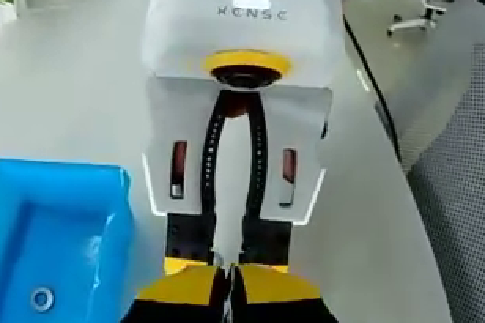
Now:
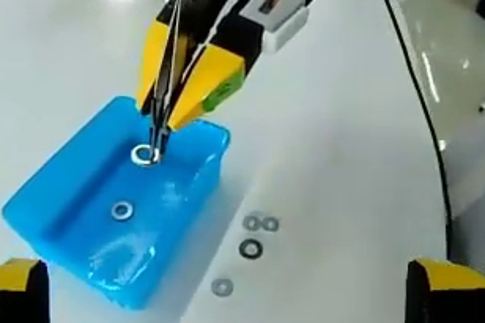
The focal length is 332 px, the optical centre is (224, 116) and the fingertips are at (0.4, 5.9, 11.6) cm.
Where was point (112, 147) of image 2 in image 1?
[9, 220]
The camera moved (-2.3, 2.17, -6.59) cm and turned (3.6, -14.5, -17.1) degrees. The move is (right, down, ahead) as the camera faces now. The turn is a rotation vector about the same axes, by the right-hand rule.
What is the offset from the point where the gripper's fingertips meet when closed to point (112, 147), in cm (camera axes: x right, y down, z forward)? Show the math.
Match in image 1: (9, 220)
Lens distortion: too large to triangulate
Depth ≈ 31.4 cm
Right of the camera ≈ -11.0 cm
Down from the camera ≈ 3.0 cm
From the fingertips = (right, down, depth) - fingertips = (-11.0, 3.0, 31.4) - (0.4, 5.9, 11.6) = (-11.4, -2.9, 19.8) cm
Between the fingers? no
